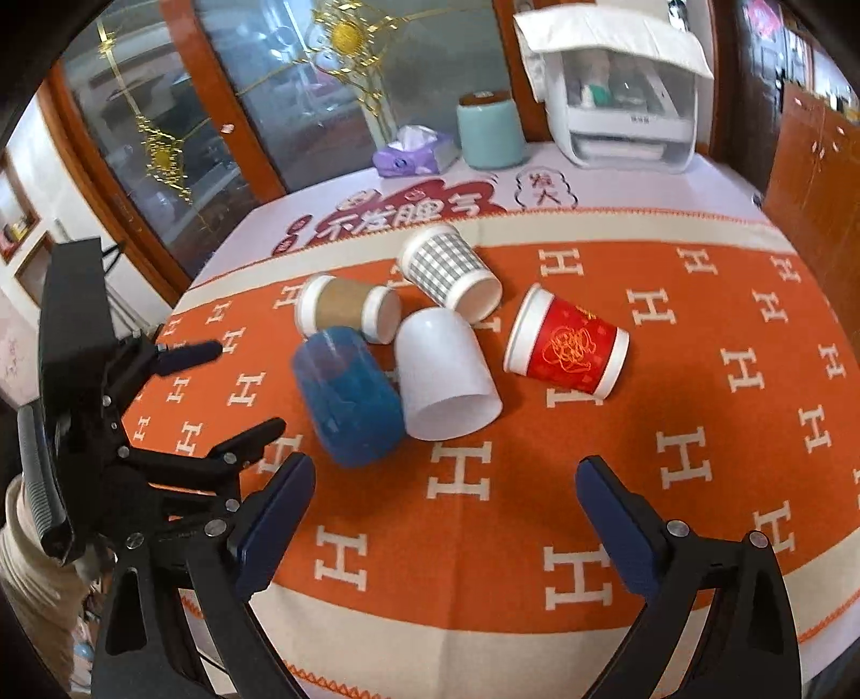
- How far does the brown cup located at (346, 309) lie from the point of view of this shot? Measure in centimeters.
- approx. 28.0 centimeters
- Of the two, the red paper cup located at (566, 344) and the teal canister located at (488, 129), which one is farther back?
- the teal canister
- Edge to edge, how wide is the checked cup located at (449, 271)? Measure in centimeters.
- approx. 5.8 centimeters
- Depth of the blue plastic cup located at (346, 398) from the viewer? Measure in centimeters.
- approx. 22.7 centimeters
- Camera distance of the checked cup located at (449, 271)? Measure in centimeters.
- approx. 27.3 centimeters
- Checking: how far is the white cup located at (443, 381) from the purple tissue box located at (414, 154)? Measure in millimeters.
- approx. 491 millimeters
